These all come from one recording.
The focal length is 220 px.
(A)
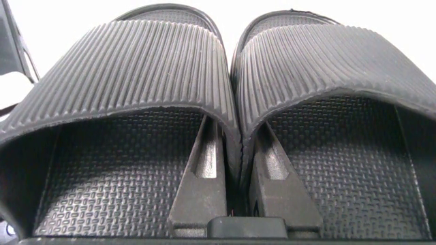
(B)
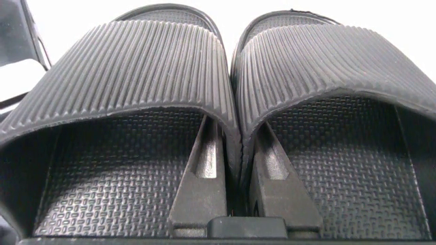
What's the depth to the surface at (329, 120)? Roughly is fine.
14 cm.

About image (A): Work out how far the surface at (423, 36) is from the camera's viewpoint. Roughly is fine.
37 cm.

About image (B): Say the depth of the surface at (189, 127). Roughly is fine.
11 cm.

